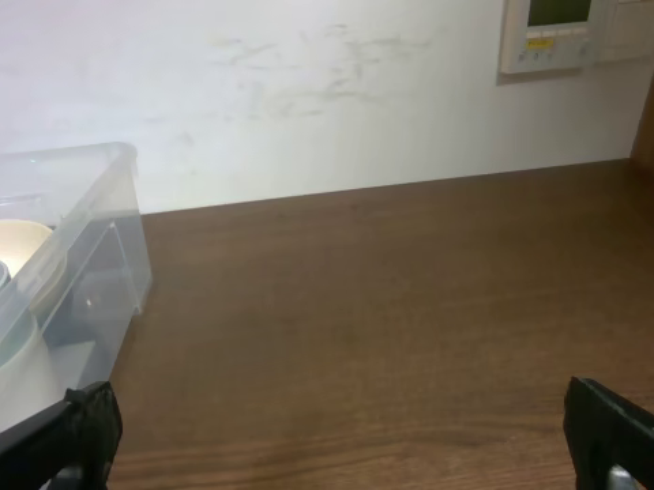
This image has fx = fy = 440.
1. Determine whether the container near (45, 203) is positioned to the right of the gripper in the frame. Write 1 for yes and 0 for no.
0
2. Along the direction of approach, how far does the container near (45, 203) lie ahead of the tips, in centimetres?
Around 32.6cm forward.
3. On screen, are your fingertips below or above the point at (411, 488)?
In the picture, the fingertips are above the point at (411, 488).
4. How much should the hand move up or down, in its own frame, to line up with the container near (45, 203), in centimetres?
It's 6.9cm down.
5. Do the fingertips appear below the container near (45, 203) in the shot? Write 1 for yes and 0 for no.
1.
